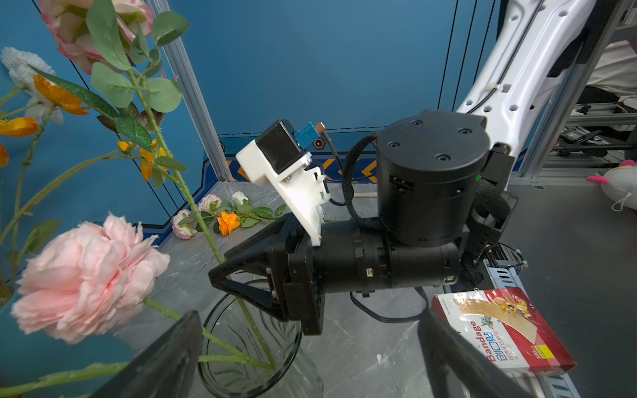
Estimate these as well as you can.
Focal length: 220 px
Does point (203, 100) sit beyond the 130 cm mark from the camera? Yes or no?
No
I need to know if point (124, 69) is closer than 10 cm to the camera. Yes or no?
No
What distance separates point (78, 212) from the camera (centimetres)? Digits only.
48.1
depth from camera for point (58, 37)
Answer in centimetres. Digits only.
15.6
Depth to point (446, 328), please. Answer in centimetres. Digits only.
7.9
